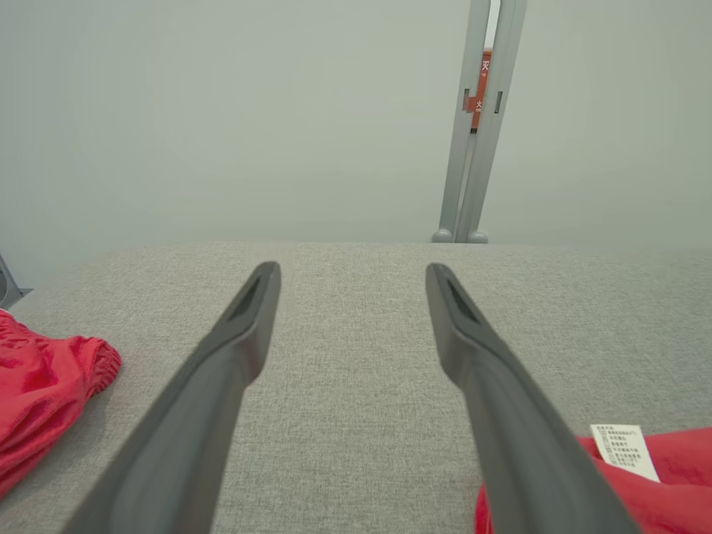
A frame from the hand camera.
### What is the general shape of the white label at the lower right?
Roughly rectangular

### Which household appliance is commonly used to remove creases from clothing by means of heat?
A clothes iron

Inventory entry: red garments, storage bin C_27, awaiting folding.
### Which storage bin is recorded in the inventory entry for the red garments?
The recorded storage bin is C_27.

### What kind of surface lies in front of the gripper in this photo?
It is a flat surface covered with grey, woven-looking fabric.

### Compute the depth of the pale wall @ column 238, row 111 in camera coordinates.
Approx. 24.1 in.

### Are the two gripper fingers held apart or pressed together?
The two gripper fingers are held apart.

